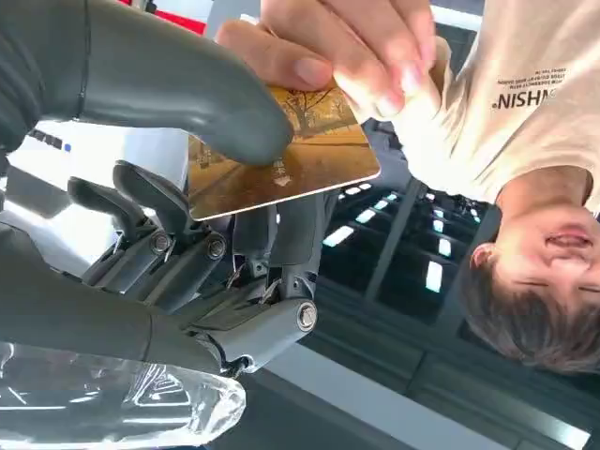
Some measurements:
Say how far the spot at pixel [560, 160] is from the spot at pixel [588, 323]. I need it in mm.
195 millimetres.
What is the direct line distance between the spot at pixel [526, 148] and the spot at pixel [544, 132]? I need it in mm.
26 millimetres.
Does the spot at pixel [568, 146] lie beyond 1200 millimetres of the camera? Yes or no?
No.
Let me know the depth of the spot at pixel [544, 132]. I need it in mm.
512 millimetres.
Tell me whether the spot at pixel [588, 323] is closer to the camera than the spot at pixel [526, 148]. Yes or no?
Yes.
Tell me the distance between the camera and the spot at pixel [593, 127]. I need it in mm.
497 millimetres.
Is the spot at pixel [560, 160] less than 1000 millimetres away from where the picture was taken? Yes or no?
Yes.
